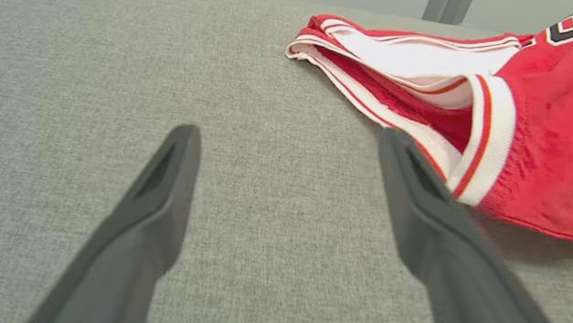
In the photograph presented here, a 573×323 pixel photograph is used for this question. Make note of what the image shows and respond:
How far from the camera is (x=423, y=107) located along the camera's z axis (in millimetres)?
265

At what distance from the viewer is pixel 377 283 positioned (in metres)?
0.196

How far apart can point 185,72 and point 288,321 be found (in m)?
0.166

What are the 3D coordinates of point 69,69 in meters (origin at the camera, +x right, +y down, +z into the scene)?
(-0.132, -0.056, 0.262)

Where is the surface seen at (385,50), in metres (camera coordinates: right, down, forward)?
(0.070, -0.078, 0.309)

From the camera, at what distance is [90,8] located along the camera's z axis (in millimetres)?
324

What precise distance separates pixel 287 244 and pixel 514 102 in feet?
0.401

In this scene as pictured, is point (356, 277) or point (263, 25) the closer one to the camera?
point (356, 277)

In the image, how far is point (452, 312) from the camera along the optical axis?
0.073 metres

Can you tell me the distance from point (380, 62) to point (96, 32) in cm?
19.6

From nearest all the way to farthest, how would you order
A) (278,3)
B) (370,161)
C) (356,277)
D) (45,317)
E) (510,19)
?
(45,317) → (356,277) → (370,161) → (278,3) → (510,19)

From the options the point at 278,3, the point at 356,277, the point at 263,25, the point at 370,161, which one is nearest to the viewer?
the point at 356,277

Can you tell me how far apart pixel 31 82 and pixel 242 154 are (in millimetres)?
132

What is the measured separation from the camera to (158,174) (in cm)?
8.9

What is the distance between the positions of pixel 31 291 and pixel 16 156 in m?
0.073

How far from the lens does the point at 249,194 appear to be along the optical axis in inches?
8.51

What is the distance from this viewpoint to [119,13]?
324 millimetres

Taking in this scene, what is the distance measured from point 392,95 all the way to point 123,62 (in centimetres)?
17.2

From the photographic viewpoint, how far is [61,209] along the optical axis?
0.635 ft

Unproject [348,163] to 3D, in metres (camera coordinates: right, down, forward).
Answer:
(0.034, 0.000, 0.242)

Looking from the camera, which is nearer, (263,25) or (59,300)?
(59,300)

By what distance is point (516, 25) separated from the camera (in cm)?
73.3
